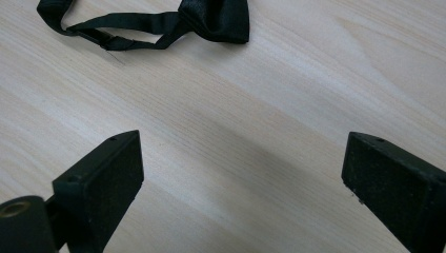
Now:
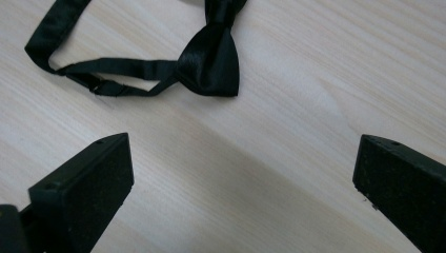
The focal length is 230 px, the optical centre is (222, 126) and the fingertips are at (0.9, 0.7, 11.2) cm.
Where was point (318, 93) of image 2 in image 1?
[336, 33]
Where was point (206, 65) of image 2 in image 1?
[213, 6]
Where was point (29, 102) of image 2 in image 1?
[47, 66]
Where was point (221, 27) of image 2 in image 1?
out of view
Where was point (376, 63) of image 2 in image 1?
out of view
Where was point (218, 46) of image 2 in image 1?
out of view
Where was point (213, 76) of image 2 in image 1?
[221, 18]
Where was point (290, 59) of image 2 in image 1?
out of view
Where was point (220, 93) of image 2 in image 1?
[230, 39]
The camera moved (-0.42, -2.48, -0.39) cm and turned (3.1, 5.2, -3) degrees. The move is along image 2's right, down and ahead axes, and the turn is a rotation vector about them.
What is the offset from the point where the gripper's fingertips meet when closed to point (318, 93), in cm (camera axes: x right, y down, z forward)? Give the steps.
Match in image 1: (336, 33)
Lens distortion: small
Without the rotation = (336, 33) rotated by (-3.1, -5.2, 3) degrees = (313, 56)
Shift in y = 56 - 93 = -37 px
Pixels from centre = 56 - 126 = -70 px
Depth = (focal length · move down - pixels from centre · move ahead) / shift = (230 · (-2.48) - (-70) · (-0.39)) / (-37) = (-570.4 - 27.3) / (-37) = -597.7 / (-37) = 16.2 cm
Right of the camera = (x - centre x) · depth / focal length = (318 - 222) · 16.2 / 230 = 6.8 cm
Down from the camera = (y - centre y) · depth / focal length = (93 - 126) · 16.2 / 230 = -2.3 cm
Offset = (right, down, depth) - fingertips = (6.8, -2.3, 16.2) - (0.9, 0.7, 11.2) = (5.9, -3.0, 5.0) cm
Between the fingers? no
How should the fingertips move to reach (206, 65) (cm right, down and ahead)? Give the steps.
Match in image 1: (213, 6)
Lens distortion: small
Without the rotation = (213, 6) rotated by (-3.1, -5.2, 3) degrees = (198, 20)
Shift in y = 20 - 65 = -45 px
Pixels from centre = 20 - 126 = -106 px
Depth = (focal length · move down - pixels from centre · move ahead) / shift = (230 · (-2.48) - (-106) · (-0.39)) / (-45) = (-570.4 - 41.34) / (-45) = -611.74 / (-45) = 13.6 cm
Right of the camera = (x - centre x) · depth / focal length = (206 - 222) · 13.6 / 230 = -0.9 cm
Down from the camera = (y - centre y) · depth / focal length = (65 - 126) · 13.6 / 230 = -3.6 cm
Offset = (right, down, depth) - fingertips = (-0.9, -3.6, 13.6) - (0.9, 0.7, 11.2) = (-1.8, -4.3, 2.4) cm
Between the fingers? no
